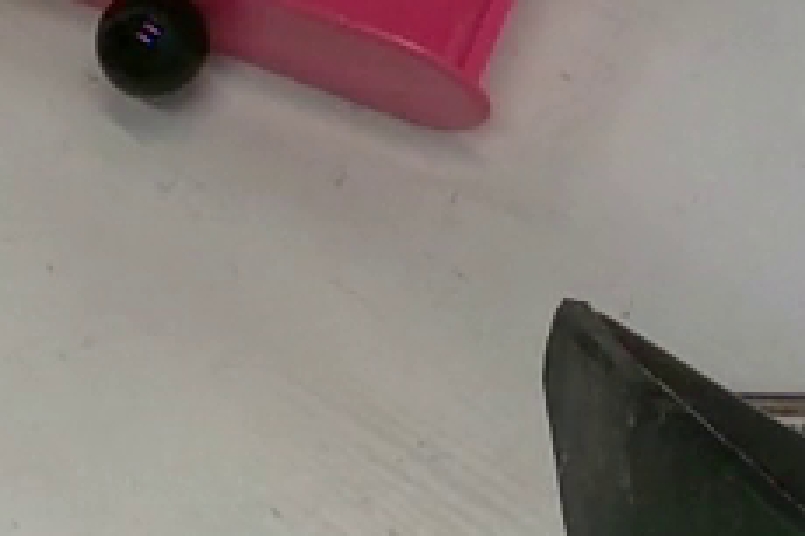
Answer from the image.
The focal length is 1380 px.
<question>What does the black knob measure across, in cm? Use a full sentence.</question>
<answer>The physical width of the black knob comes out to 2.9 cm.</answer>
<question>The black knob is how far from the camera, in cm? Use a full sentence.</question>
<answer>The photo places the black knob at a depth of 35.6 cm.</answer>
